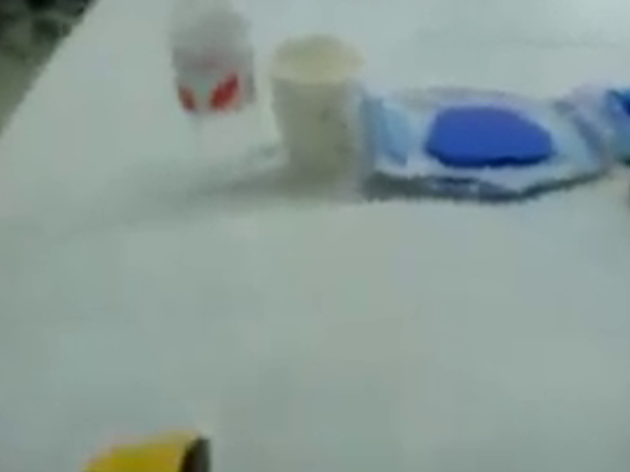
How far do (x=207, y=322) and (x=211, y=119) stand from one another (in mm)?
131

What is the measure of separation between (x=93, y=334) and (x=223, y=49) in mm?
187

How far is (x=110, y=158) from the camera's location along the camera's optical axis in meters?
0.388

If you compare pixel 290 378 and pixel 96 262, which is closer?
pixel 290 378

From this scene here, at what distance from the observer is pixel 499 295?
28.2 cm

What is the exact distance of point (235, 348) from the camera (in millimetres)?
266

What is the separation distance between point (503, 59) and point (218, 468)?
0.489 metres

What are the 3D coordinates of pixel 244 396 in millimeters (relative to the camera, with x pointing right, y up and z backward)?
(-39, -82, -246)

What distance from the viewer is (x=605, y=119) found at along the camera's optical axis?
1.252 feet

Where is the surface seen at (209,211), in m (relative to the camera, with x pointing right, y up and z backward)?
(-0.074, 0.017, -0.340)

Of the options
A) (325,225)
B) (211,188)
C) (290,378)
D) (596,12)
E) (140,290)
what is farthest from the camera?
(596,12)

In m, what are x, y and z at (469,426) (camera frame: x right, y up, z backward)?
(0.074, -0.097, -0.226)

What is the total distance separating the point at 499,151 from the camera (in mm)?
358

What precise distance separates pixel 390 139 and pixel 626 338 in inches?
8.67

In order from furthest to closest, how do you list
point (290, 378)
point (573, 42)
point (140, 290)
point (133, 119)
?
point (573, 42)
point (133, 119)
point (140, 290)
point (290, 378)

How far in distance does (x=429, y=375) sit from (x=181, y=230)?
0.188 metres

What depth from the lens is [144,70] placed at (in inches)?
19.29

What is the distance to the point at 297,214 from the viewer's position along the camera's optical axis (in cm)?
33.5

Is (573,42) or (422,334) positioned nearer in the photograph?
(422,334)

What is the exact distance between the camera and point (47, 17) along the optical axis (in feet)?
7.813

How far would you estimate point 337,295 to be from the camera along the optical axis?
0.289 metres

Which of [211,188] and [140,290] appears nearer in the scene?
[140,290]

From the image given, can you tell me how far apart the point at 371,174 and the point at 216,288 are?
142 mm
